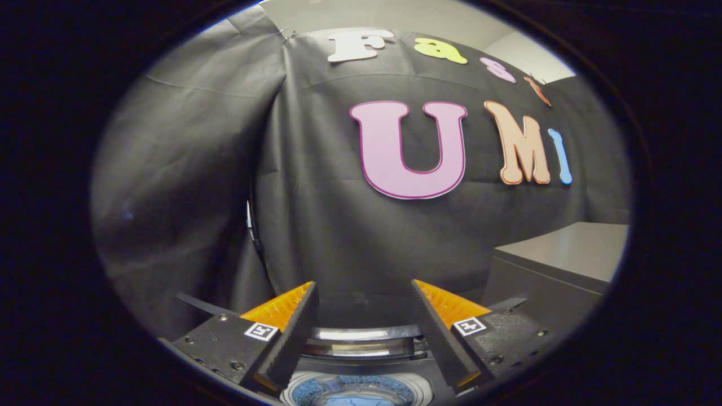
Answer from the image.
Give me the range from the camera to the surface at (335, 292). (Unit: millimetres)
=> 432 millimetres
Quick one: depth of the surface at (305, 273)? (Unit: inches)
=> 16.4 inches
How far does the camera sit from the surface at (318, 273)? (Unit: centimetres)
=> 42.5 centimetres
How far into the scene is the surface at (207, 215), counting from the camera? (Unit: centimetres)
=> 23.3 centimetres
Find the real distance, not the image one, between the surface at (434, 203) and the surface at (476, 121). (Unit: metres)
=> 0.309 metres
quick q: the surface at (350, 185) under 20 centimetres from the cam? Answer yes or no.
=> no
